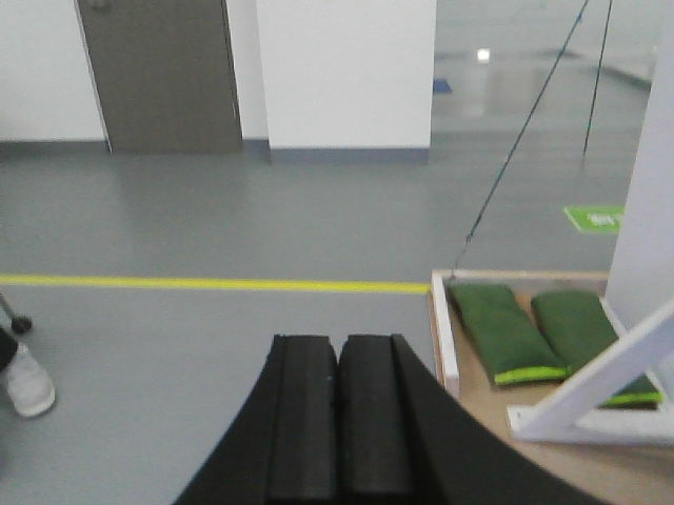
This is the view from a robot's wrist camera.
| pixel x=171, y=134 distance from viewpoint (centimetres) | 349.8 |
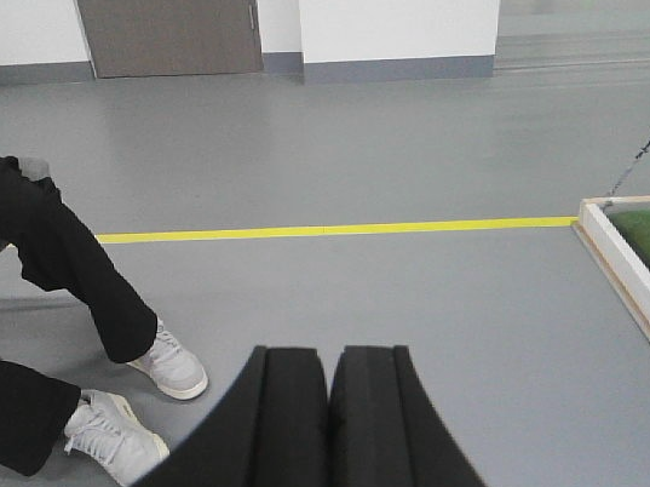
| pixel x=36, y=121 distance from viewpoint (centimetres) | 284.7 |
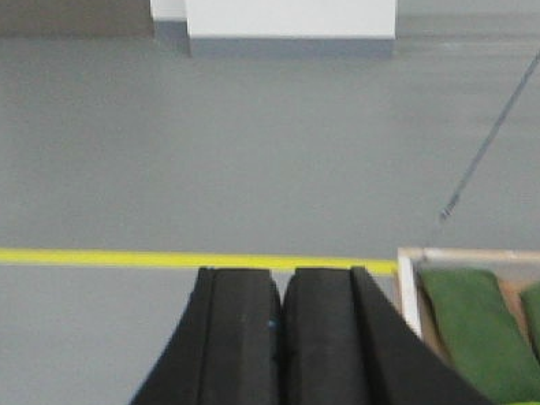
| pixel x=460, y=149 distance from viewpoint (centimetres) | 239.5 |
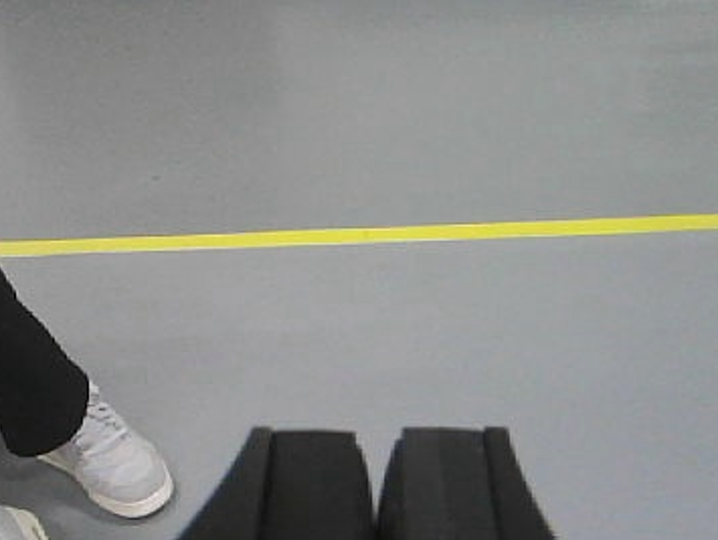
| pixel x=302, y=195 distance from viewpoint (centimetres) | 202.0 |
